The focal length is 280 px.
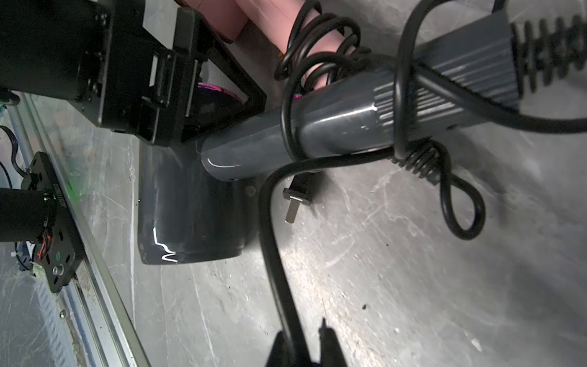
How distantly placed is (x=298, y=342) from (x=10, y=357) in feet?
1.853

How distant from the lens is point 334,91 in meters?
0.120

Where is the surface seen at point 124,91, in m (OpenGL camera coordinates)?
(-0.091, 0.046, -0.154)

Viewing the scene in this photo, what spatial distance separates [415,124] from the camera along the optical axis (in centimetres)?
10.4

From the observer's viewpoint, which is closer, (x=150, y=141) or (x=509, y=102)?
(x=509, y=102)

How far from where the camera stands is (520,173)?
0.148 meters

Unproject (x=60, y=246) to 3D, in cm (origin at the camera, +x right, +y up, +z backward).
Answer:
(-29.9, -7.6, -36.5)

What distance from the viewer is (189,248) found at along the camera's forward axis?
0.189 meters

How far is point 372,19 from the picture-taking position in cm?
20.0

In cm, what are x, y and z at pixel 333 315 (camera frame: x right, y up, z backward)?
(2.7, -8.3, -18.8)

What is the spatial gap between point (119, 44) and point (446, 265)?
0.684 ft

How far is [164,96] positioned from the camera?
159 millimetres

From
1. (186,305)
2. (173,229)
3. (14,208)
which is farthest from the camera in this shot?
(14,208)

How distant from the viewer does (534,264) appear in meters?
0.140

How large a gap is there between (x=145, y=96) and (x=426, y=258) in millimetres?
184

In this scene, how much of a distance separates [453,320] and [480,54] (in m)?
0.132

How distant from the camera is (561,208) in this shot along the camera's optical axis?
13.8 centimetres

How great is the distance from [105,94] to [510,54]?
0.572 ft

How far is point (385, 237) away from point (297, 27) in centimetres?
13.1

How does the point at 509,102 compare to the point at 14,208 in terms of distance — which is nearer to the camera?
the point at 509,102

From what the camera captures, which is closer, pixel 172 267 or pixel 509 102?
pixel 509 102

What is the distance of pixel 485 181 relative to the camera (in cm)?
15.5

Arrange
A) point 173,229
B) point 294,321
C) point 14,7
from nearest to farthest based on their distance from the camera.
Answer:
point 294,321, point 14,7, point 173,229
